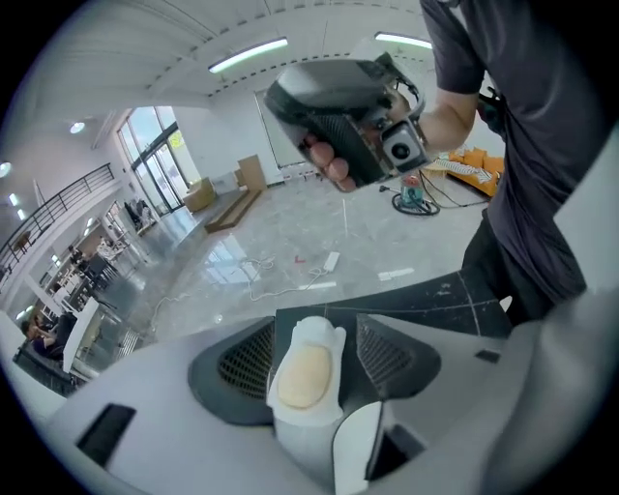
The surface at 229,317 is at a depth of 4 feet.
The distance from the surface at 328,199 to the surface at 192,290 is 8 feet.
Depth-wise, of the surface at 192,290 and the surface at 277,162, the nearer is the surface at 192,290.
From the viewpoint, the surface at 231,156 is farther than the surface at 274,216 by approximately 3 feet.
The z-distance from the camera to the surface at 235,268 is 5 feet.
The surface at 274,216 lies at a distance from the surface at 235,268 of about 4 feet.
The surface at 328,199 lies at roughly 8 feet from the camera.
